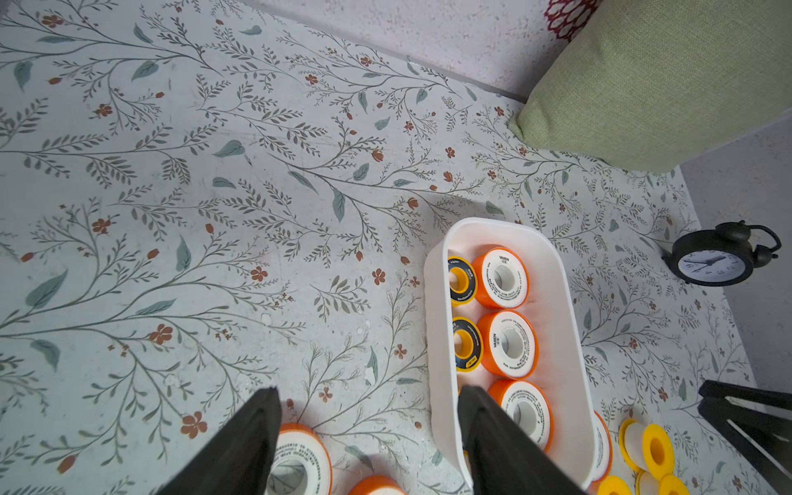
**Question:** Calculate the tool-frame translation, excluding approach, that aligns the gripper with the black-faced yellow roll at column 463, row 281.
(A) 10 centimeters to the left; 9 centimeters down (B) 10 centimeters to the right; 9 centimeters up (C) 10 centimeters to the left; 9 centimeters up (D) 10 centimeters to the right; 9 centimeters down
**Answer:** (D)

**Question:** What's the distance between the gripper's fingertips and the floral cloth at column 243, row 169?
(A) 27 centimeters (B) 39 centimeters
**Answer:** (A)

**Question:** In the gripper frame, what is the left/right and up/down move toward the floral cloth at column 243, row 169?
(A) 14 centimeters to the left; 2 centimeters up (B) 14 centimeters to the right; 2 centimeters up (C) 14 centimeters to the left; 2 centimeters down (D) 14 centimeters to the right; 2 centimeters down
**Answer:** (A)

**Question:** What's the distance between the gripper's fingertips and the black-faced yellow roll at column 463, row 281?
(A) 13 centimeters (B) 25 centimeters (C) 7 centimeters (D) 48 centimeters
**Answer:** (B)

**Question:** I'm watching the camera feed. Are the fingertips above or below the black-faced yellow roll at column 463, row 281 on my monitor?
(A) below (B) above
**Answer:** (A)

